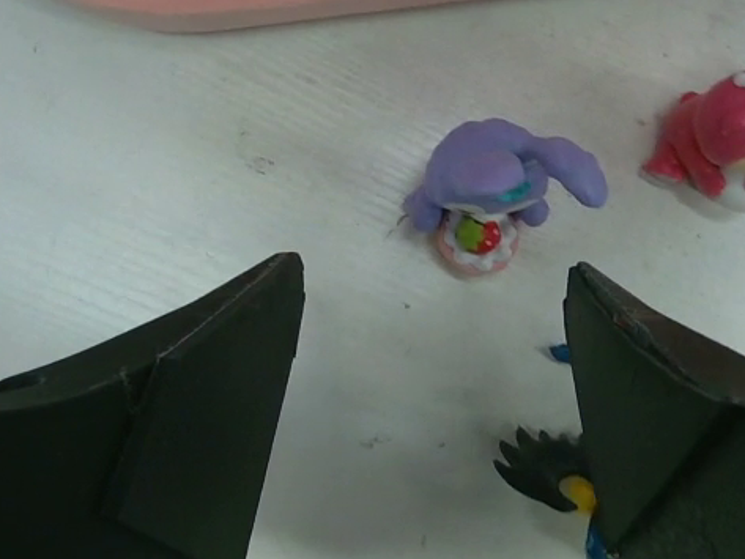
the purple long-eared bunny at pixel (492, 167) forward separation from the fingertips along the gripper's axis:
0.018 metres.
TCP lateral offset to the purple long-eared bunny at pixel (492, 167):
Right: 0.014 metres.
